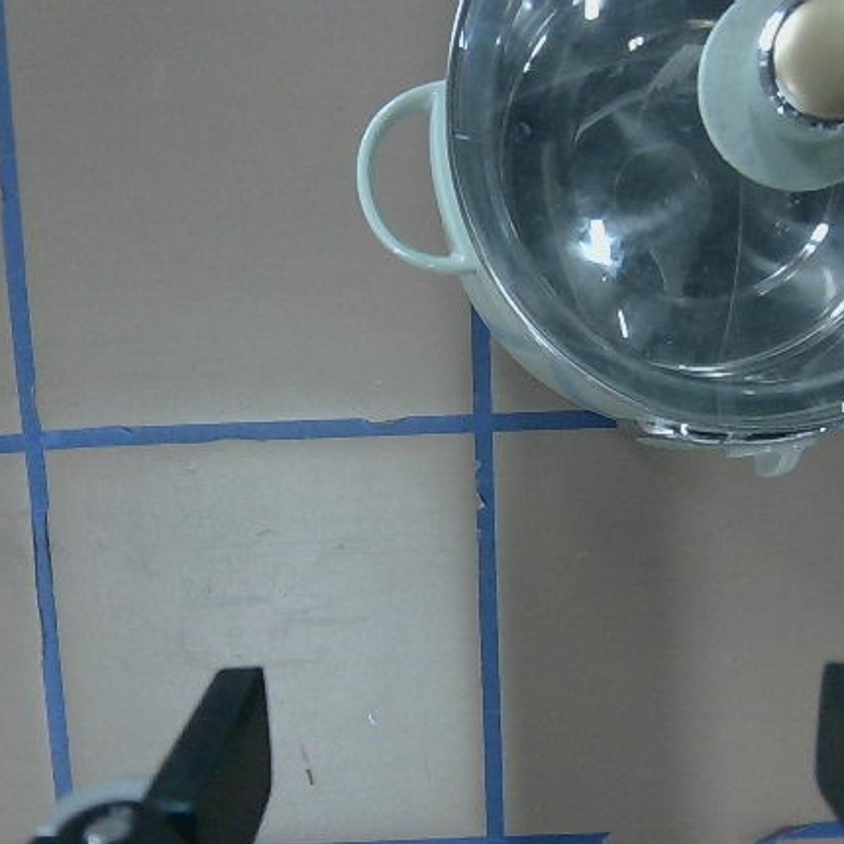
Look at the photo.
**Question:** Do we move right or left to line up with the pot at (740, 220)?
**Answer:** Right

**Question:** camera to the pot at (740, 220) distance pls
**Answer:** 42.9 cm

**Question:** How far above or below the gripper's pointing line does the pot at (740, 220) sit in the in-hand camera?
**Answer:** Up: 9.6 cm

